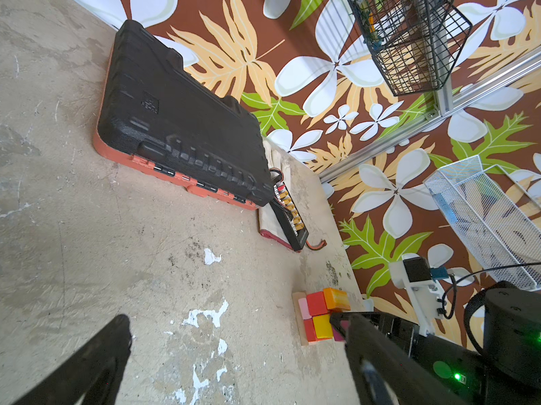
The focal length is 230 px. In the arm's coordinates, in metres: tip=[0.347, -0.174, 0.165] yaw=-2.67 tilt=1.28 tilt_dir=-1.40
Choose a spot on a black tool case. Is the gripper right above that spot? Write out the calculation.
Black tool case: at (164, 120)
Where the gripper would land: (97, 365)
Gap right in the image ≈ -0.028 m (measured in the arm's xy plane; from this camera angle, the point appears right of the landing spot)
Gap up in the image ≈ 0.212 m
Image right, in the arm's axes = (cos(yaw), sin(yaw)) = (cos(-2.67), sin(-2.67)) = (-0.891, -0.454)
Image up, in the arm's axes = (-sin(yaw), cos(yaw)) = (0.454, -0.891)
Move = gap right × image right + gap up × image up = -0.028 × (-0.891, -0.454) + 0.212 × (0.454, -0.891) = (0.121, -0.176) m
Goal = tip + move = (0.347, -0.174) + (0.121, -0.176) = (0.468, -0.350) m
Distance to move = √(0.121² + (-0.176)²) = 0.214 m
Lined up (within 0.02 m)? 0.214 ≥ 0.02, so no
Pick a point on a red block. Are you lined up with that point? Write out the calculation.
Red block: at (315, 298)
Where the gripper would land: (97, 365)
Gap right in the image ≈ 0.278 m
Gap up in the image ≈ 0.095 m
Image right, in the arm's axes = (cos(yaw), sin(yaw)) = (cos(-2.67), sin(-2.67)) = (-0.891, -0.454)
Image up, in the arm's axes = (-sin(yaw), cos(yaw)) = (0.454, -0.891)
Move = gap right × image right + gap up × image up = 0.278 × (-0.891, -0.454) + 0.095 × (0.454, -0.891) = (-0.205, -0.211) m
Goal = tip + move = (0.347, -0.174) + (-0.205, -0.211) = (0.142, -0.385) m
Distance to move = √((-0.205)² + (-0.211)²) = 0.294 m
Lined up (within 0.02 m)? 0.294 ≥ 0.02, so no
